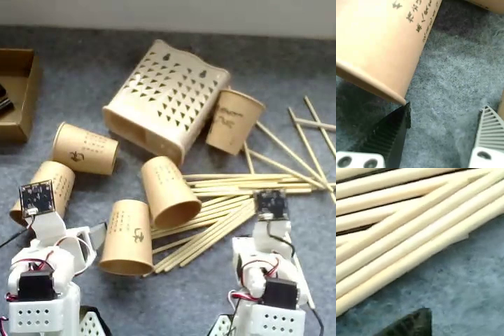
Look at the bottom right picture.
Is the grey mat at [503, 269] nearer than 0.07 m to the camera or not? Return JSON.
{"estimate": false}
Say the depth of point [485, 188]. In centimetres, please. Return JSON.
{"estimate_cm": 13.7}
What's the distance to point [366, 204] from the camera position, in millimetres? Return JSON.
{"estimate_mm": 139}
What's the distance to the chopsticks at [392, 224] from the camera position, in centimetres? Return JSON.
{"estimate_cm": 13.5}
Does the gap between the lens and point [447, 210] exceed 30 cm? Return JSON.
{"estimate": false}
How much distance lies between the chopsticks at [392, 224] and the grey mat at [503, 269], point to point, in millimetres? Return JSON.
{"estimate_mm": 50}
